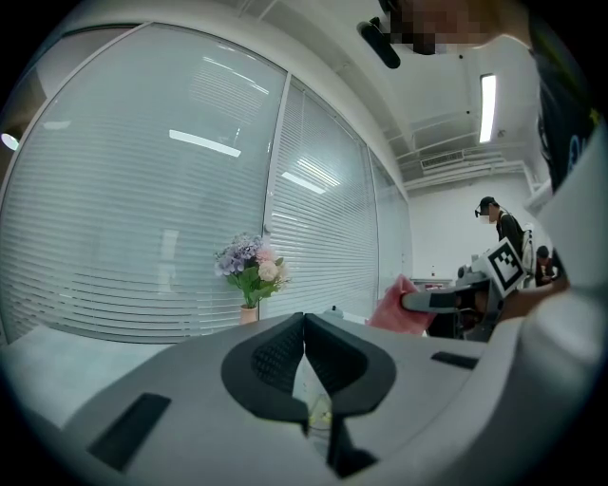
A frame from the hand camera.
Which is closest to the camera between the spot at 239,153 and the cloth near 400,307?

Looks like the cloth near 400,307.

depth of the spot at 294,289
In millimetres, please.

Estimated at 582 millimetres.

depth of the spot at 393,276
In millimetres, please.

1532 millimetres, roughly.

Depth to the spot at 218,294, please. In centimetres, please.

39.8 centimetres, roughly.

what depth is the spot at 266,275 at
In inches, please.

Depth: 12.1 inches.

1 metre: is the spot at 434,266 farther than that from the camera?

yes

